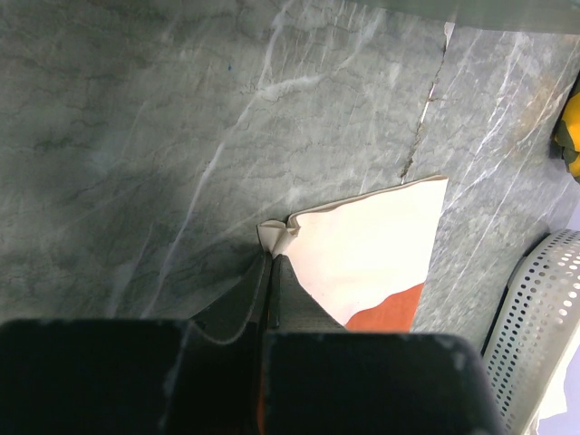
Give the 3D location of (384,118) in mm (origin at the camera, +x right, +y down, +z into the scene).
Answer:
(47, -49, 172)

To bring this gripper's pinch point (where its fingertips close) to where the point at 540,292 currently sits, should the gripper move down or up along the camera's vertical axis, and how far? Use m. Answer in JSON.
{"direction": "down", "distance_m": 0.072}

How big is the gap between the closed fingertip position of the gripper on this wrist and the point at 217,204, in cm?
3.7

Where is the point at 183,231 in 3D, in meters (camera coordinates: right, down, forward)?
(-0.036, 0.004, 0.122)

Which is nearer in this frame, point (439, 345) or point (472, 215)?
point (439, 345)

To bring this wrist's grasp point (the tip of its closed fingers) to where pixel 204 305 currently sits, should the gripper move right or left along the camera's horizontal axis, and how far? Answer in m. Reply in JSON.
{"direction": "left", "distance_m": 0.028}

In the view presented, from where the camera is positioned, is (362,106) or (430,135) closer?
(362,106)

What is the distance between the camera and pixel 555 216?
0.52m

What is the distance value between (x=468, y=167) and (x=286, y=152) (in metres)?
0.18

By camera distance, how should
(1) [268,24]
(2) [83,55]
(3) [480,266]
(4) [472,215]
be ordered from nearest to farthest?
(2) [83,55]
(1) [268,24]
(4) [472,215]
(3) [480,266]

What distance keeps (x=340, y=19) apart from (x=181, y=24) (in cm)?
6.4

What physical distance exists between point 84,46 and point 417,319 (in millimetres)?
295

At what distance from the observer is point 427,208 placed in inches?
9.10

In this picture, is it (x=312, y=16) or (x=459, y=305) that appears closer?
(x=312, y=16)

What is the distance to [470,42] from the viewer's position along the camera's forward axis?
0.649ft

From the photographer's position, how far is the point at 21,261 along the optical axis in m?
0.09

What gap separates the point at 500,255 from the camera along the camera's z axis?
15.68 inches

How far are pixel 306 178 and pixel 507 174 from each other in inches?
9.94

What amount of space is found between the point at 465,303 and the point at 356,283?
9.17 inches

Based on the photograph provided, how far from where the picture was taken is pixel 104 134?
9.5cm

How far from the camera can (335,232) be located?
0.575 ft

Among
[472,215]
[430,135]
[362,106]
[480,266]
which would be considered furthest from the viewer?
[480,266]

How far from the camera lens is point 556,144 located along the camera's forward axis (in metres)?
0.39

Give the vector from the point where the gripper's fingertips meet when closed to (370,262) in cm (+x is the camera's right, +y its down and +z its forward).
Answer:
(5.3, 0.7, 5.7)

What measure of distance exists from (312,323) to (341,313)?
13.1cm

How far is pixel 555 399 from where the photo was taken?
1.596 ft

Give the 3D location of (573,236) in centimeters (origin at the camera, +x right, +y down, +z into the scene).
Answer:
(39.5, 2.4, 48.7)
